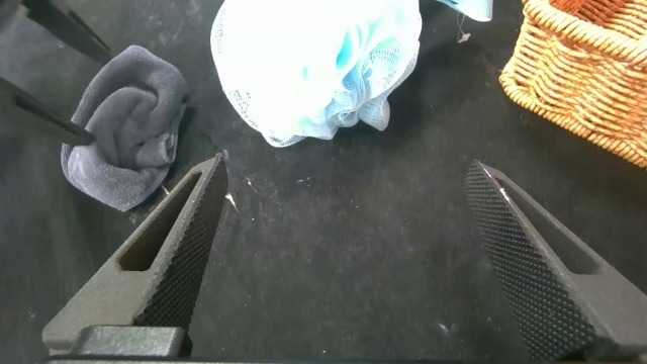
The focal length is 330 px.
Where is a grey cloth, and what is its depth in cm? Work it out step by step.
Location: (131, 106)
Edges: (93, 197), (162, 60)
Apparent size = sqrt((162 - 93)^2 + (197 - 60)^2) = 153 px
Real size: about 12.7 cm
Distance = focal length * real size / apparent size = 330 * 12.7 / 153 = 27.4 cm
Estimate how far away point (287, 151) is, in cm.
25.4
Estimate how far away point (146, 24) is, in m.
0.392
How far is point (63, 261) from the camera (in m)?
0.274
